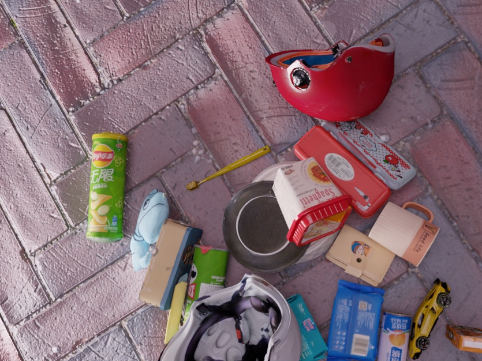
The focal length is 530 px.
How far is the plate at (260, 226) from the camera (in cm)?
100.6
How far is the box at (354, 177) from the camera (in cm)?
100.4
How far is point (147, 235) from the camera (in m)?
1.028
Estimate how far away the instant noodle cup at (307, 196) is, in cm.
95.1
